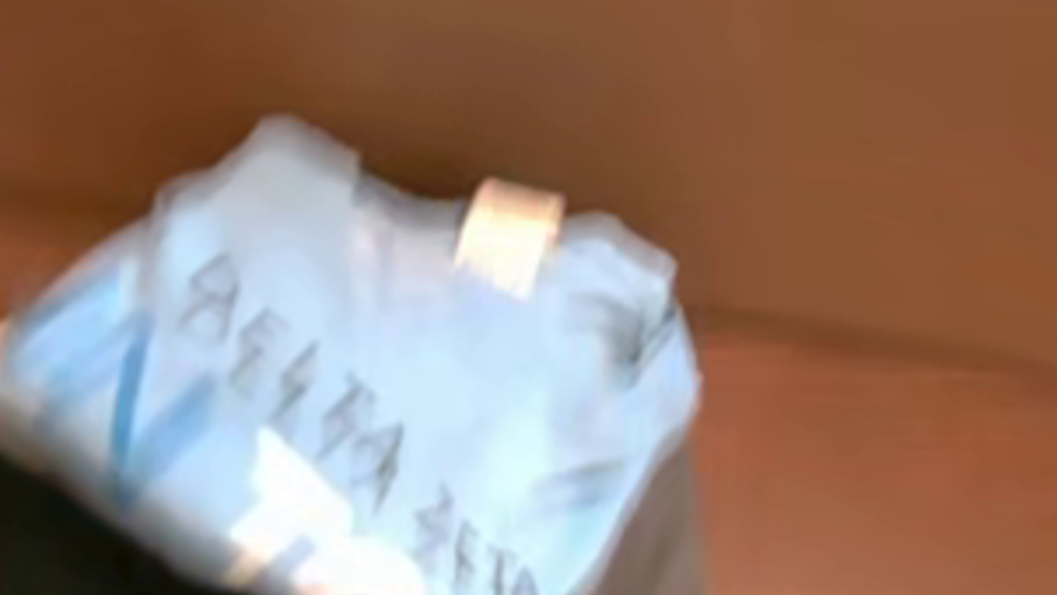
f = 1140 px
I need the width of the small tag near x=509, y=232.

To grasp the small tag near x=509, y=232, the gripper must open about 3.0 cm.

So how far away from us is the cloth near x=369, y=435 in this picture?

The estimated depth of the cloth near x=369, y=435 from the camera is 34.0 cm.

